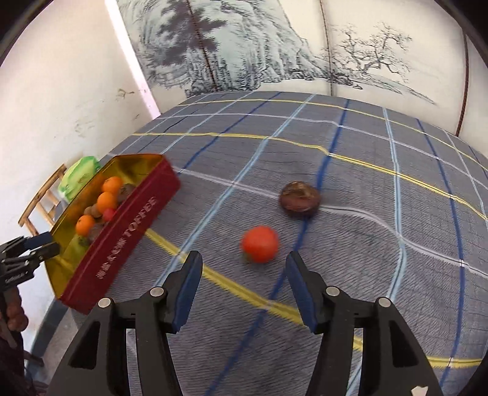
- depth from camera for the dark brown fruit seen at (300, 199)
(Unit: millimetres) Roughly is fine.
= 171
- How wide does the hand have to open to take the small red-orange fruit seen at (260, 243) in millimetres? Roughly is fine.
= 32
- the gold-lined red tin seen at (131, 219) or the small red-orange fruit seen at (260, 243) nearer to camera
= small red-orange fruit
- The cloth seen at (396, 243) is how far from the camera in millimetres? Roughly is fine.
= 125
